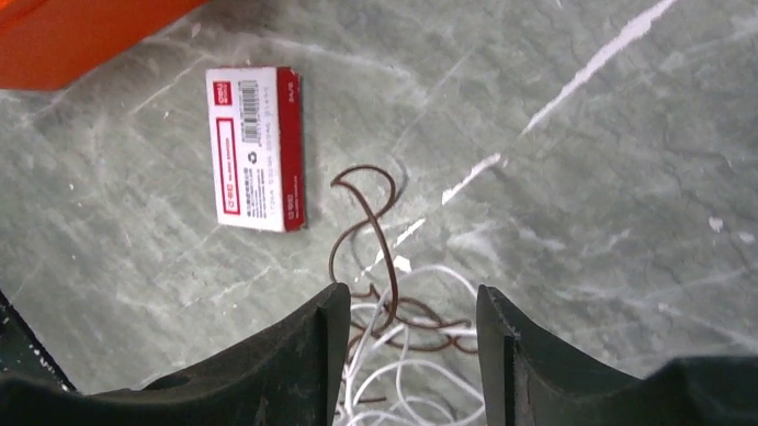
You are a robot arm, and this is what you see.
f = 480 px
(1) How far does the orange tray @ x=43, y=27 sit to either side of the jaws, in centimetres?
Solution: Left 16 cm
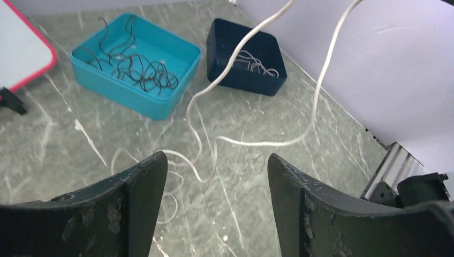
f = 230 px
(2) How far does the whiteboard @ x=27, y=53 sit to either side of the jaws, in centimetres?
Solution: Left 30 cm
